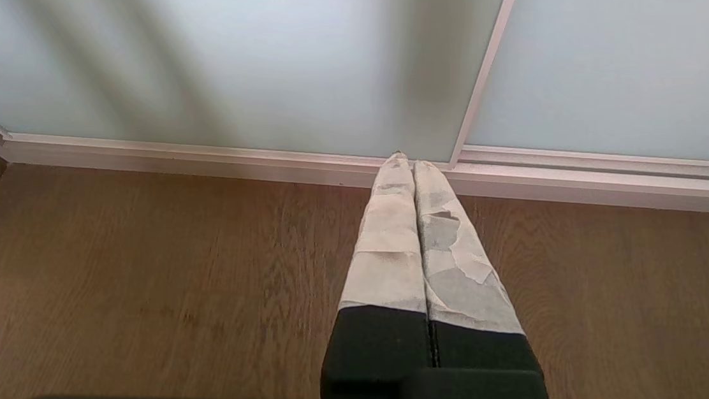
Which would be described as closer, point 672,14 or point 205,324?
point 672,14

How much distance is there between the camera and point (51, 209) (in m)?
0.790

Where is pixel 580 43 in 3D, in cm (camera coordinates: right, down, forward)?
(25.5, -17.7, 44.6)

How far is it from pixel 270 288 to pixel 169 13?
449 millimetres

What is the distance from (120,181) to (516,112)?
2.401 feet

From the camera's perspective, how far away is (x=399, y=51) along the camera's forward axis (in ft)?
1.605

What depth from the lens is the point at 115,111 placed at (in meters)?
0.674

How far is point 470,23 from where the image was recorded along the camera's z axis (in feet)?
1.444

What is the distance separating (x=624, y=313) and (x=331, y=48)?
2.224ft

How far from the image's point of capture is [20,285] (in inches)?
28.69

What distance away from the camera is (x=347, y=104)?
596mm

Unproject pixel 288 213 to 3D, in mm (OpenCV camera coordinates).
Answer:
(-125, 25, 780)

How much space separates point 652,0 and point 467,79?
0.205m

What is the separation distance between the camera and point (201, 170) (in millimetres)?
798

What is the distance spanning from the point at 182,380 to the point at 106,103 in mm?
456

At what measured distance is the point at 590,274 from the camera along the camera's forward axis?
0.735 m

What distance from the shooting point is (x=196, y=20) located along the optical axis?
19.02 inches

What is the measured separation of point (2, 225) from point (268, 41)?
658 millimetres

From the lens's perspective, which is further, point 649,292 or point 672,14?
point 649,292

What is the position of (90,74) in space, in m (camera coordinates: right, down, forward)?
(-0.380, -0.180, 0.596)
